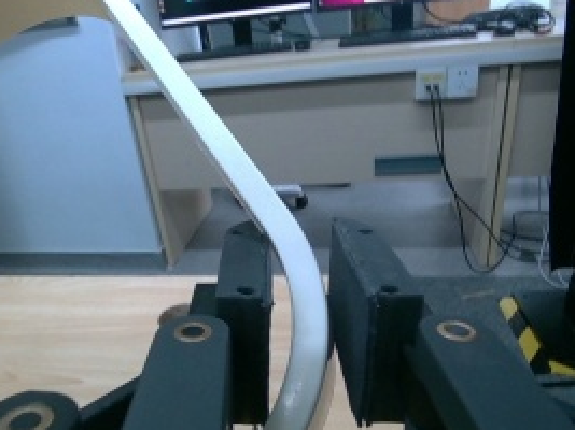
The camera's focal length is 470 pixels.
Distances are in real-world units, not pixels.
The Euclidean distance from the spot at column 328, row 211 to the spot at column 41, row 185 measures 1.2 meters.
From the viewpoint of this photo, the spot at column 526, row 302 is 1.4 meters away.
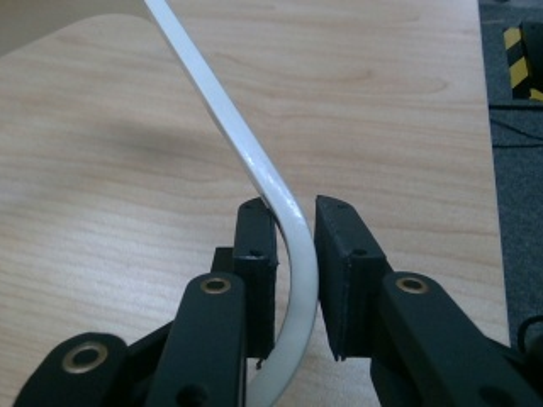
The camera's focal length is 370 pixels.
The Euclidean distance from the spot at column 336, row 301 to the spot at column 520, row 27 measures 1.5 meters.
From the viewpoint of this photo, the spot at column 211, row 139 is 0.2 meters away.
